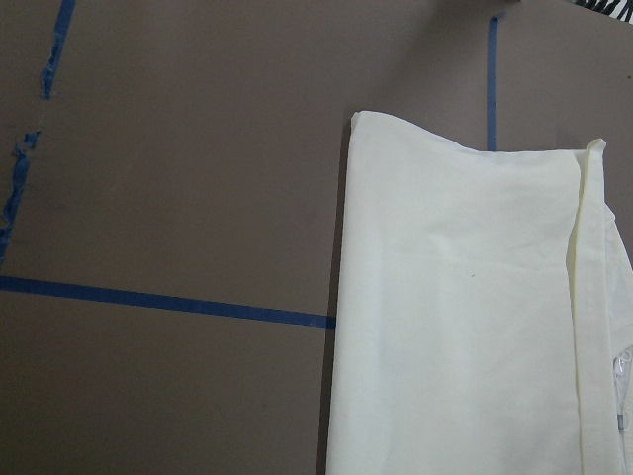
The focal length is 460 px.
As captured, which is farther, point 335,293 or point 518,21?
point 518,21

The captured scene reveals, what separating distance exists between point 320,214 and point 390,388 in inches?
6.06

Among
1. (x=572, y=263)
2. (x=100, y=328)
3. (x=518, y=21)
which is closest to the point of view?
(x=100, y=328)

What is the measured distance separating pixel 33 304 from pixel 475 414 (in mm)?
353

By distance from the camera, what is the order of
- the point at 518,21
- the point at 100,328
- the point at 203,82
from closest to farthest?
the point at 100,328 < the point at 203,82 < the point at 518,21

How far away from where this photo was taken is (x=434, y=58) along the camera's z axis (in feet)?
1.516

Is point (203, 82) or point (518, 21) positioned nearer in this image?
point (203, 82)

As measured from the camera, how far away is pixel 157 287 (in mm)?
345

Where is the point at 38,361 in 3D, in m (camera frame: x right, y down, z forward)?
(-0.191, 0.083, 0.314)

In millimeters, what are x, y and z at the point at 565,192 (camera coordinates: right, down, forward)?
(253, -49, 469)

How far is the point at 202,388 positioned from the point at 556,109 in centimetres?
44.9

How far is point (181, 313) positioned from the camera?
1.133 ft

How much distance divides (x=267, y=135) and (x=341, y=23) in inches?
5.62

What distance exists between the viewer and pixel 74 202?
1.126 ft

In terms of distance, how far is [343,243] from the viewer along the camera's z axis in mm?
393

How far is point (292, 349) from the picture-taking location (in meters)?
0.361

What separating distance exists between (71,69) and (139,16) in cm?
7.5

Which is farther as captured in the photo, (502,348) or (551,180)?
(551,180)

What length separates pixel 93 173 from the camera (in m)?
0.351

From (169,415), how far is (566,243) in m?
0.393

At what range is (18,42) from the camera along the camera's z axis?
35.7cm

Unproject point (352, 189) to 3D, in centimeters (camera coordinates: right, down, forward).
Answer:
(3.1, -4.5, 40.6)

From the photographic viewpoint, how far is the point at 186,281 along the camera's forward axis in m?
0.352
